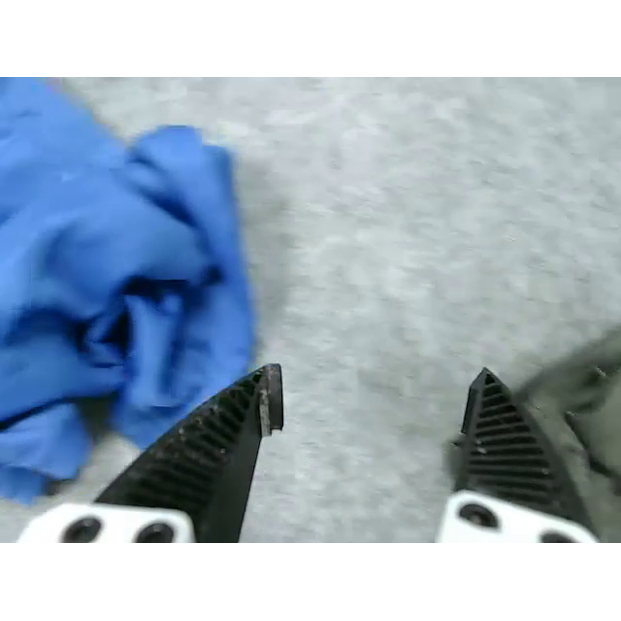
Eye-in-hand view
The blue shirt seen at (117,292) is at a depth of 16.3 cm.
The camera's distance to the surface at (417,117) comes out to 21.9 cm.
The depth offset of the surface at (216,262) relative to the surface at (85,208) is 3.7 cm.
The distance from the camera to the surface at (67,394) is 17.0 cm.
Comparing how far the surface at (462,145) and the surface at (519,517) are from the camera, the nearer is the surface at (519,517).
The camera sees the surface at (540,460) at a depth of 8.5 cm.
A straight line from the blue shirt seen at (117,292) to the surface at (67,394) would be 4.5 cm long.
